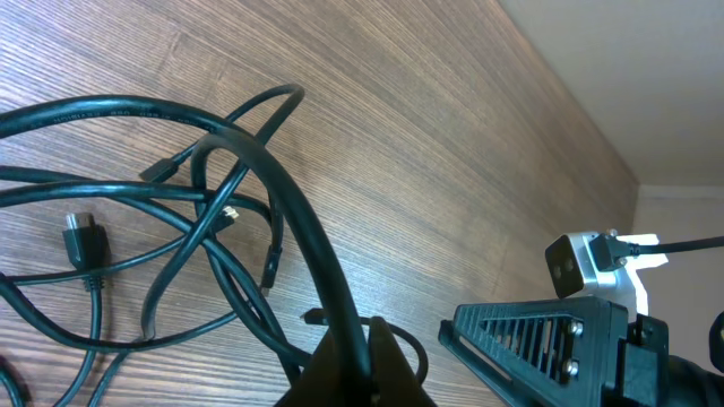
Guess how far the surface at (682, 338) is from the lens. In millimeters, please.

704

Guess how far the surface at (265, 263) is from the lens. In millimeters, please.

309

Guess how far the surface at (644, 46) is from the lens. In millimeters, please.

497

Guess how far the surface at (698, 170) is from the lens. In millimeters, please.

725

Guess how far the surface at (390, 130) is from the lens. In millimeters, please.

396

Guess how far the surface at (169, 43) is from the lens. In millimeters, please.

267

